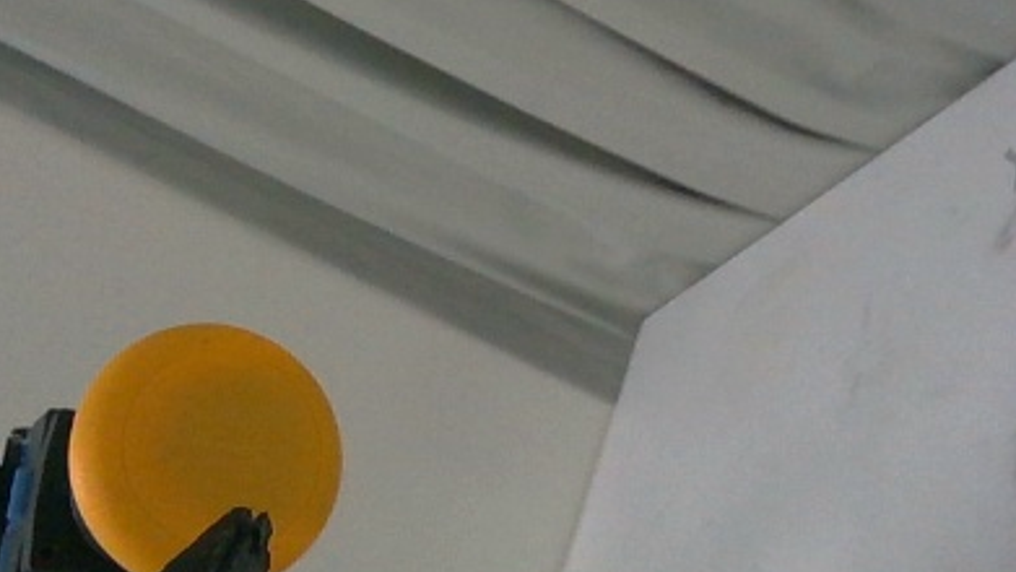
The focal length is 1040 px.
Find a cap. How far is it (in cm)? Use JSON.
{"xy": [203, 451], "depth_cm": 14.5}
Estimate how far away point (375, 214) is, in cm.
90.5
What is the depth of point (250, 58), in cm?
74.2
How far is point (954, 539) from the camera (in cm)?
47.0
